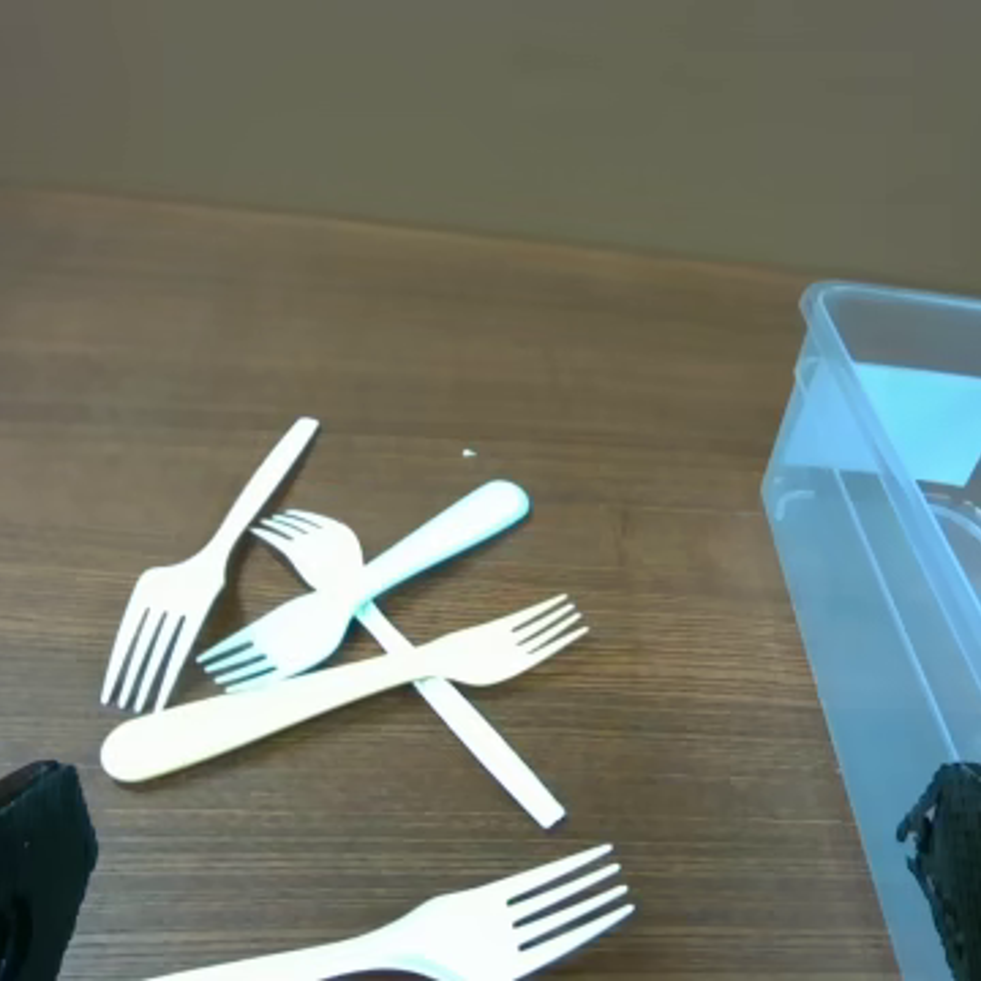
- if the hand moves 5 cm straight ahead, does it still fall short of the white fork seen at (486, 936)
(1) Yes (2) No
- 1
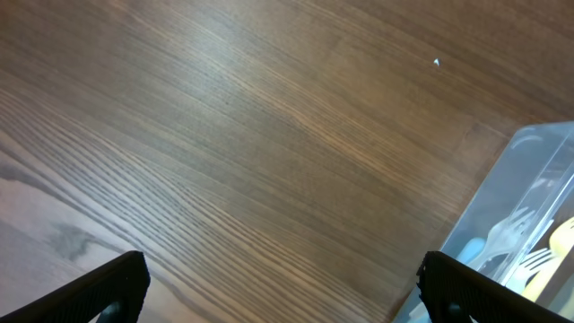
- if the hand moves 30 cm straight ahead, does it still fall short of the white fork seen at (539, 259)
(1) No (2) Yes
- 1
